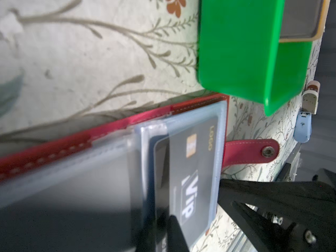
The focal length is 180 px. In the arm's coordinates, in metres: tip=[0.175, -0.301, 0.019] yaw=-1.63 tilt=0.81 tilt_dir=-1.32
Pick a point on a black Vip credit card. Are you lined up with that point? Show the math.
Black Vip credit card: pixel (189, 185)
Where the gripper would land if lowered straight down: (147, 218)
Gap right in the picture ≈ 0.023 m
Gap up in the picture ≈ 0.014 m
Picture right, in the arm's axes = (cos(yaw), sin(yaw)) = (cos(-1.63), sin(-1.63)) = (-0.059, -0.998)
Picture up, in the arm's axes = (-sin(yaw), cos(yaw)) = (0.998, -0.059)
Move = gap right · picture right + gap up · picture up = 0.023 · (-0.059, -0.998) + 0.014 · (0.998, -0.059) = (0.013, -0.024) m
New position = tip + move = (0.175, -0.301) + (0.013, -0.024) = (0.188, -0.325) m
Distance to move = √(0.013² + (-0.024)²) = 0.027 m
Lined up (within 0.02 m)? 0.027 ≥ 0.02, so no
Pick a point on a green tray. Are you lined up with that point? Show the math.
Green tray: pixel (236, 34)
Where the gripper would land if lowered straight down: (147, 218)
Gap right in the picture ≈ 0.028 m
Gap up in the picture ≈ 0.089 m
Picture right, in the arm's axes = (cos(yaw), sin(yaw)) = (cos(-1.63), sin(-1.63)) = (-0.059, -0.998)
Picture up, in the arm's axes = (-sin(yaw), cos(yaw)) = (0.998, -0.059)
Move = gap right · picture right + gap up · picture up = 0.028 · (-0.059, -0.998) + 0.089 · (0.998, -0.059) = (0.087, -0.033) m
New position = tip + move = (0.175, -0.301) + (0.087, -0.033) = (0.262, -0.334) m
Distance to move = √(0.087² + (-0.033)²) = 0.093 m
Lined up (within 0.02 m)? 0.093 ≥ 0.02, so no
